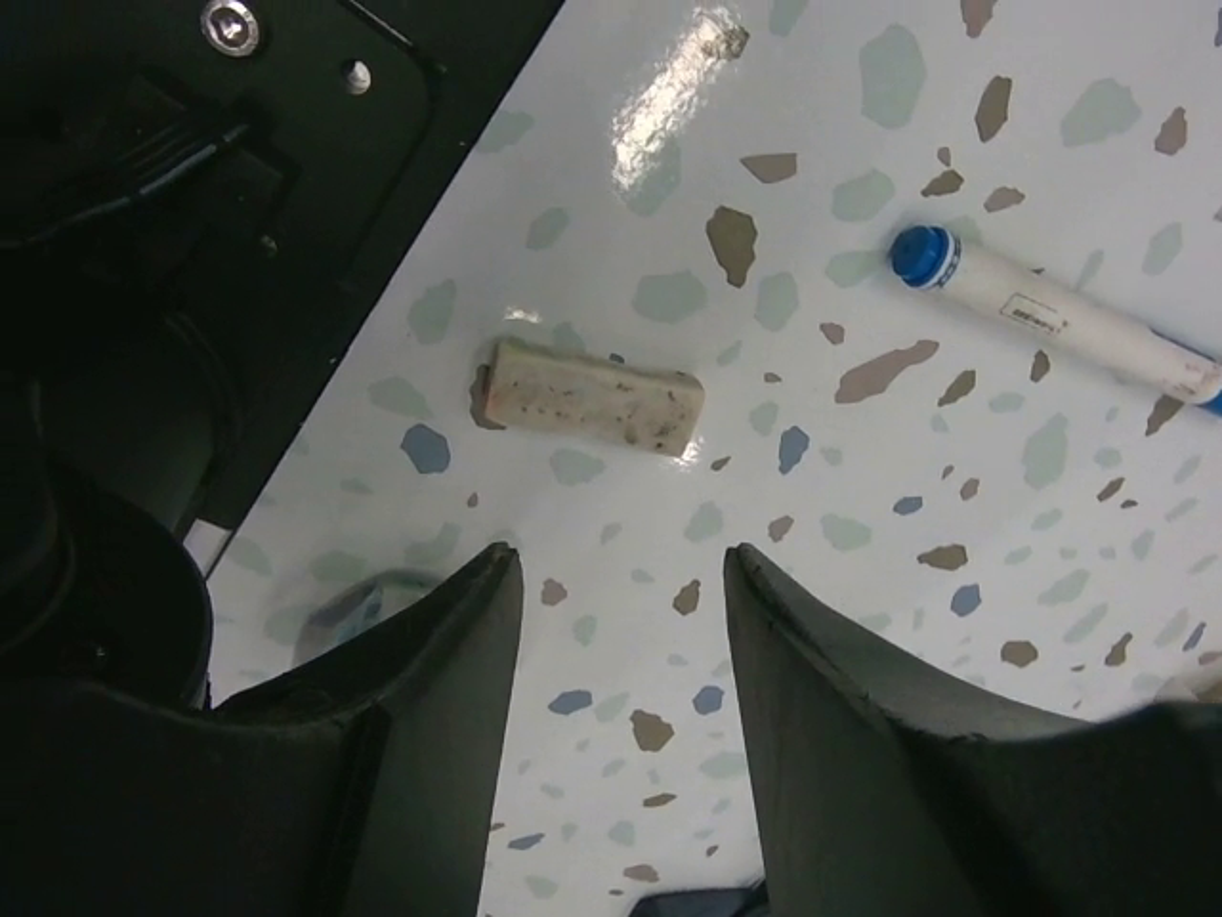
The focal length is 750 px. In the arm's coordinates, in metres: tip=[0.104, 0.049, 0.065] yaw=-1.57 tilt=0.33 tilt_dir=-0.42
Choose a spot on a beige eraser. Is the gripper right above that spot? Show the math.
Beige eraser: at (545, 390)
Spot straight below the gripper: (592, 430)
Error right in the picture ≈ -0.011 m
Error up in the picture ≈ 0.012 m
Picture right, in the arm's axes = (cos(yaw), sin(yaw)) = (cos(-1.57), sin(-1.57)) = (0.001, -1.000)
Picture up, in the arm's axes = (-sin(yaw), cos(yaw)) = (1.000, 0.001)
Move = error right * picture right + error up * picture up = -0.011 * (0.001, -1.000) + 0.012 * (1.000, 0.001) = (0.012, 0.011) m
New position = tip + move = (0.104, 0.049) + (0.012, 0.011) = (0.116, 0.060) m
Length of the move = sqrt(0.012^2 + 0.011^2) = 0.016 m
Lined up (within 0.02 m)? 0.016 < 0.02, so yes
